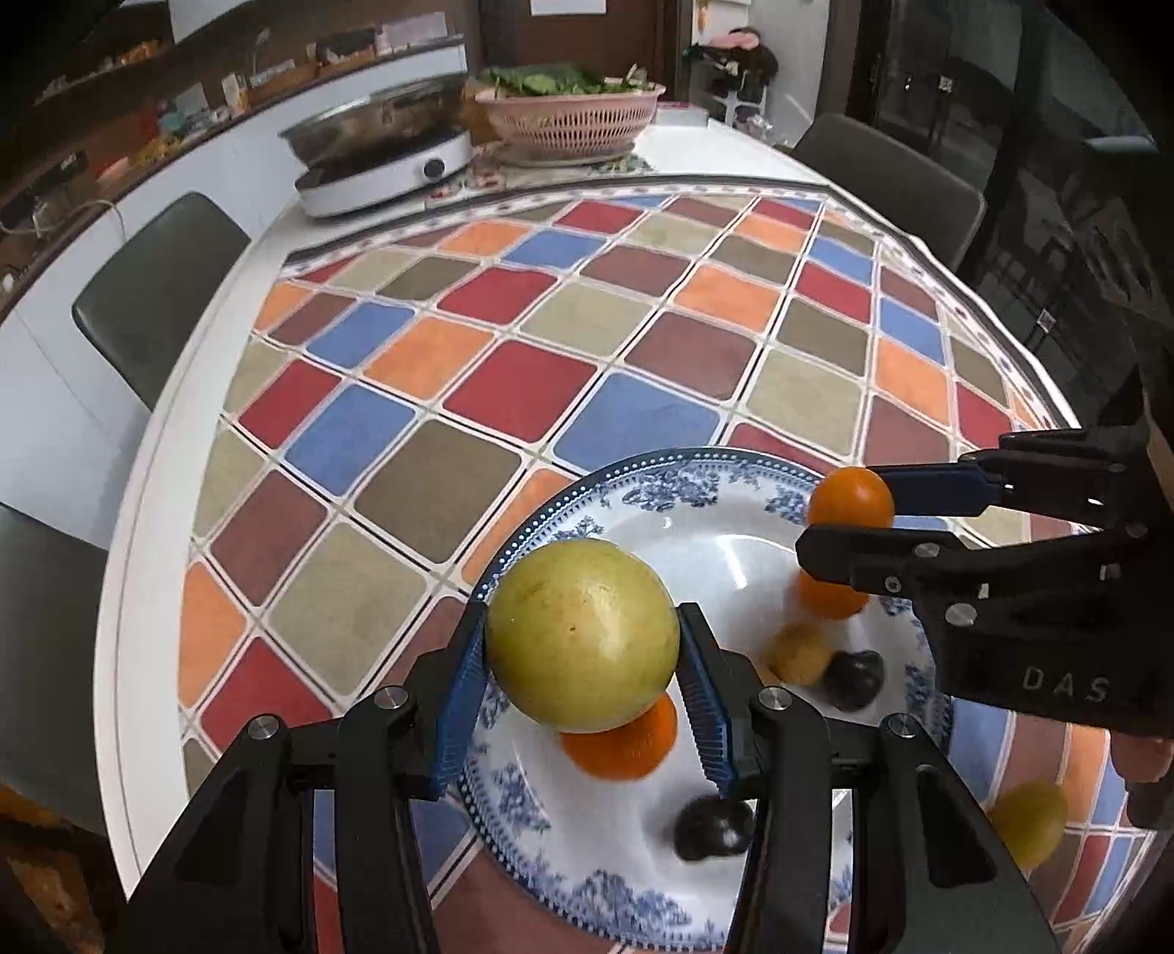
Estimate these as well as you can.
I want to know how far the blue-and-white plate @ [715, 518] is from the big yellow-green fruit @ [580, 627].
A. 12.5 cm
B. 18.2 cm
=> A.
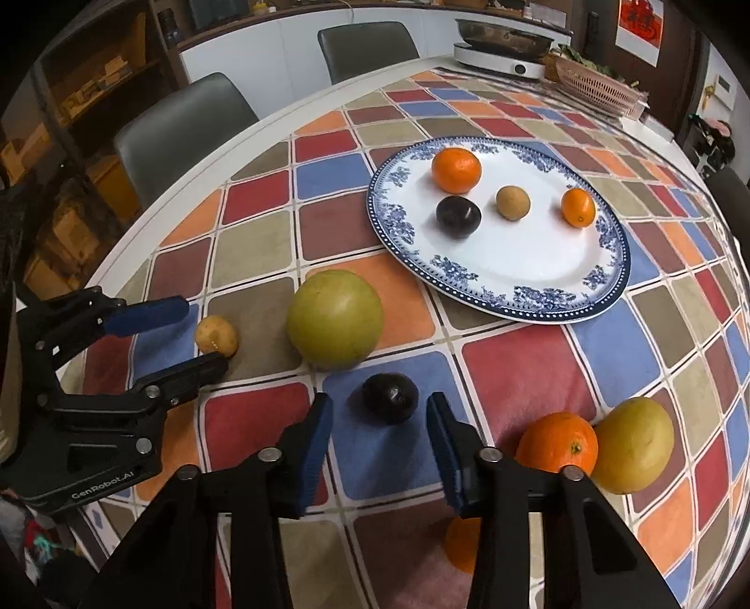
I want to know how far the yellow-green fruit @ [334, 320] is from the small orange @ [579, 210].
A. 42.1 cm
B. 20.1 cm
C. 29.1 cm
D. 13.9 cm
=> B.
